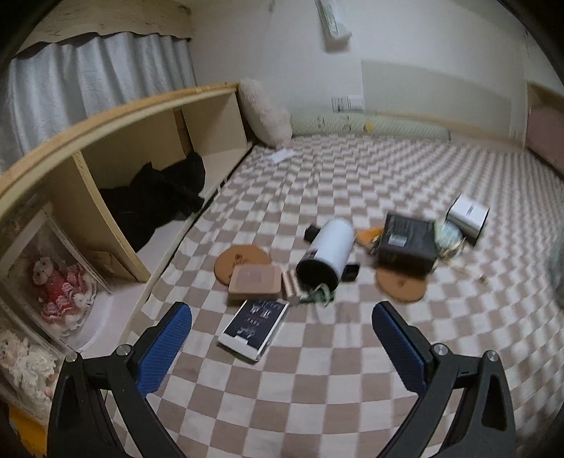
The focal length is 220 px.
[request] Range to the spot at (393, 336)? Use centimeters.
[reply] Depth: 8 centimeters.
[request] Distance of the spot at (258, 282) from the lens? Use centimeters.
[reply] It's roughly 30 centimeters from the lens.
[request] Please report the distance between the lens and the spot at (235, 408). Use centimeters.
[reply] The spot at (235, 408) sits about 19 centimeters away.
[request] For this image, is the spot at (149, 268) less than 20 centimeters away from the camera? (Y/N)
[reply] N.
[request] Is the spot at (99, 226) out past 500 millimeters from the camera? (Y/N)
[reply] N.
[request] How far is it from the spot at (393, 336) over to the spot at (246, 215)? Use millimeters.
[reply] About 432 millimeters, straight-line.
